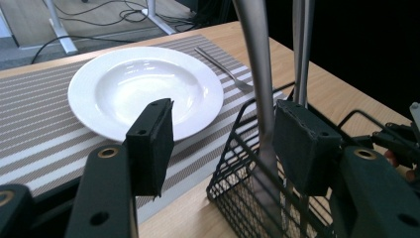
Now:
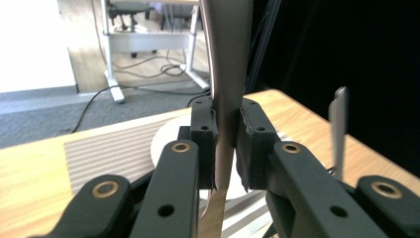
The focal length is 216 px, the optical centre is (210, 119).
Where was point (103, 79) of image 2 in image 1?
[49, 29]
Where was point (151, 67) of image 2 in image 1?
[107, 13]
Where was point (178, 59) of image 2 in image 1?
[139, 3]
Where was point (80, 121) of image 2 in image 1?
hidden
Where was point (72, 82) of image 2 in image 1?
[6, 33]
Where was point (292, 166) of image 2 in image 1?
on the gripper
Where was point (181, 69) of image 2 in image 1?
[144, 15]
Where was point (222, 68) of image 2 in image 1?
moved
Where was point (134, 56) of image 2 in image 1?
[85, 0]
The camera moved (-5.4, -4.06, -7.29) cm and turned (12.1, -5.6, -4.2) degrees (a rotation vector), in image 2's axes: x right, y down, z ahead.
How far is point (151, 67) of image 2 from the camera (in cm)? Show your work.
Same point in image 1: (107, 13)
Lens distortion: small
With the camera's turn undone = (107, 13) rotated by (-12.1, 5.6, 4.2) degrees = (144, 62)
Parallax in x = 144 - 151 = -7 px, too small to triangulate
Depth ≈ 224.2 cm
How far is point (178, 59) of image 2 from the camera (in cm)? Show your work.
Same point in image 1: (139, 3)
Lens distortion: small
With the camera's turn undone = (139, 3) rotated by (-12.1, 5.6, 4.2) degrees = (173, 55)
Parallax in x = 173 - 178 = -5 px, too small to triangulate
Depth ≈ 249.8 cm
